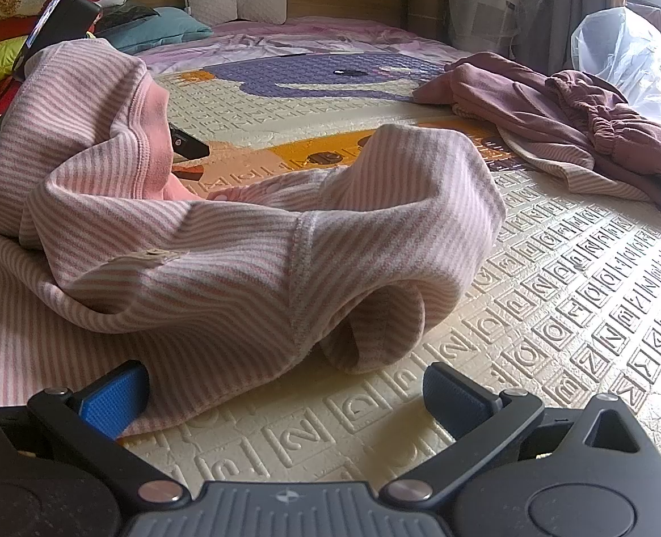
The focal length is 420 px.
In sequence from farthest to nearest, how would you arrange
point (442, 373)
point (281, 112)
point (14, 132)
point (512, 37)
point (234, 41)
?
point (512, 37)
point (234, 41)
point (281, 112)
point (14, 132)
point (442, 373)

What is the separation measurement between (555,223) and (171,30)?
1.036m

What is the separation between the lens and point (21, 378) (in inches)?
5.00

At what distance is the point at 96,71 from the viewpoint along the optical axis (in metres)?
0.190

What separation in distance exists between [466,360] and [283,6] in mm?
1523

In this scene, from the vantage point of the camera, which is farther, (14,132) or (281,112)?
(281,112)

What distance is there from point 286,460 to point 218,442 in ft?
0.078

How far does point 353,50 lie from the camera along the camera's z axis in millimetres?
948

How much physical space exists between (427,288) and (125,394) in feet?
0.354

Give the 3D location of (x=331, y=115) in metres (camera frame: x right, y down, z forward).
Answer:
(0.003, -0.164, 0.437)

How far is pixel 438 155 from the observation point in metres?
0.165

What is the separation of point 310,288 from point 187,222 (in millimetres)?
70

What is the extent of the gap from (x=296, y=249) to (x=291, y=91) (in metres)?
0.426

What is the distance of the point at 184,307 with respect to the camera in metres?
0.139

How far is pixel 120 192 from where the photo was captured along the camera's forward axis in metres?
0.180

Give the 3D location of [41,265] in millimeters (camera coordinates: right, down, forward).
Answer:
(-130, -1, 159)

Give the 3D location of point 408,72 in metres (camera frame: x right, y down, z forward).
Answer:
(0.141, -0.335, 0.668)

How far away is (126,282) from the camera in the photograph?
0.474 ft

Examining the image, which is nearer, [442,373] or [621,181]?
[442,373]

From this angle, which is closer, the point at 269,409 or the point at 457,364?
the point at 269,409

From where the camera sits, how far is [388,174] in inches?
6.76

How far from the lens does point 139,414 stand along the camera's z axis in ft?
0.416

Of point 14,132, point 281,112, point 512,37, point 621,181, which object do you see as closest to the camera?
point 14,132
